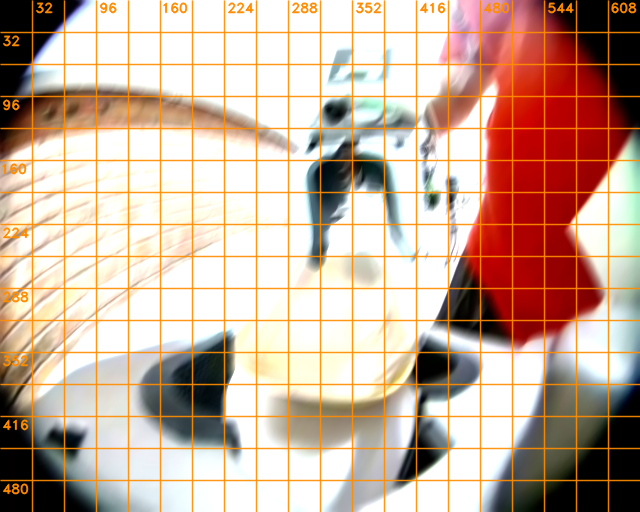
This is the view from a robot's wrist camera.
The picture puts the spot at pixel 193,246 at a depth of 0.541 m.
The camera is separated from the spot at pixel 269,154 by 1.105 m.
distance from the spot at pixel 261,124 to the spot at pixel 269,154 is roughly 0.271 m
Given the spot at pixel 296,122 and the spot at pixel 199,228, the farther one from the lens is the spot at pixel 296,122.
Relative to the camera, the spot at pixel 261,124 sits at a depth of 0.851 m.
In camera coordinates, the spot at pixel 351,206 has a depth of 1.291 m.
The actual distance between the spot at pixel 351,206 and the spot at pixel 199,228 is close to 1.137 m.
